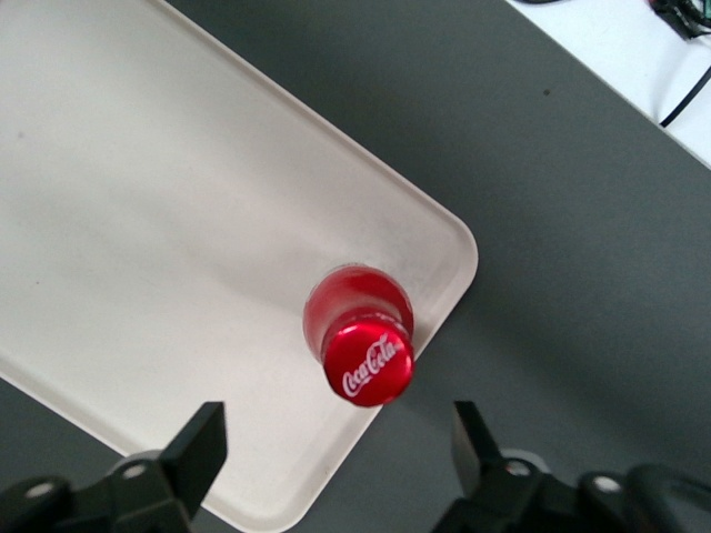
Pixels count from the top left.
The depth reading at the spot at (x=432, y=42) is 30.9 cm.
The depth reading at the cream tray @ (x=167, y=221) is 29.8 cm.
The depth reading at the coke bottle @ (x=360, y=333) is 13.6 cm.
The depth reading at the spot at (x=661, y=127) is 32.6 cm.
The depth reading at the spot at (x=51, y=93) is 29.0 cm.
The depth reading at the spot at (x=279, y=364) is 30.8 cm.
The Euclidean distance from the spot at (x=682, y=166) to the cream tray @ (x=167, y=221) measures 38.8 cm.
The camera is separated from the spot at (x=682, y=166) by 32.8 cm.
